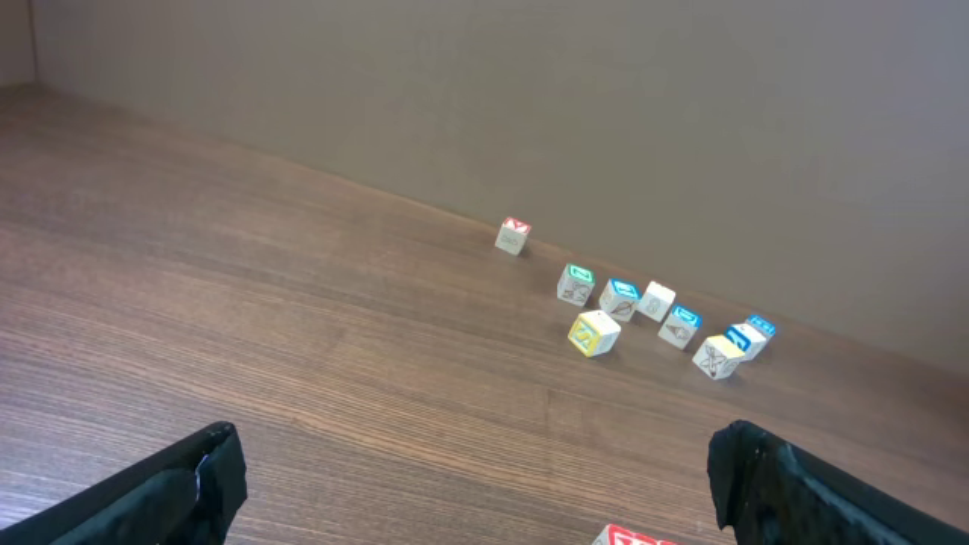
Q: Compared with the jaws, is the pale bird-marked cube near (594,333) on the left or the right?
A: right
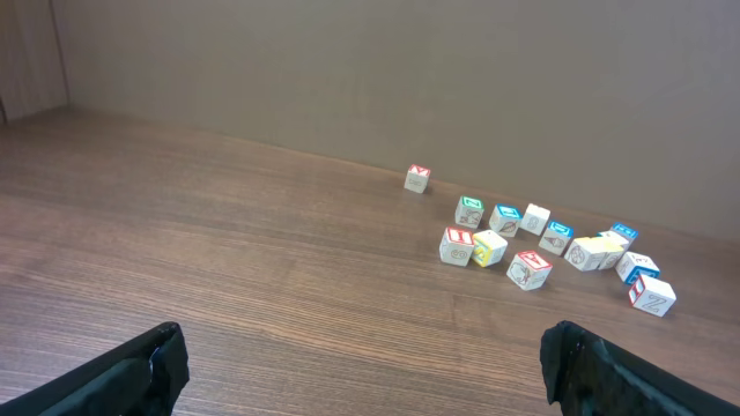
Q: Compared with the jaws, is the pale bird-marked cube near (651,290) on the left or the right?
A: right
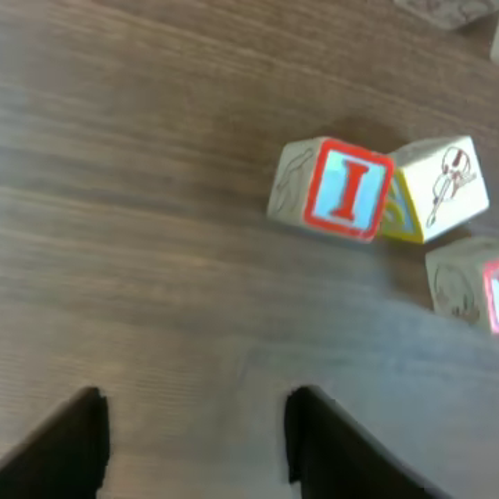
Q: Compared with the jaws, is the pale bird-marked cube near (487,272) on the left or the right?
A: right
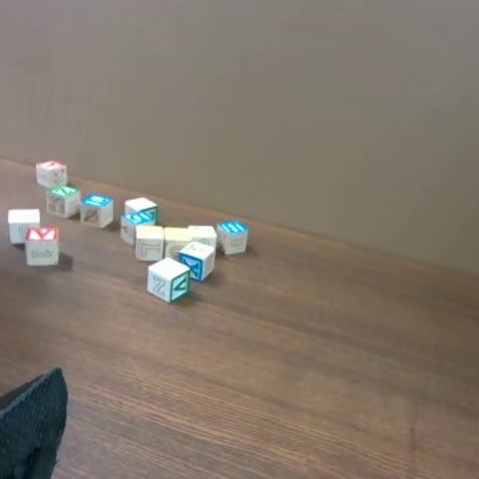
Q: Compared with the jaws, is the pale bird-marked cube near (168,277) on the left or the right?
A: left
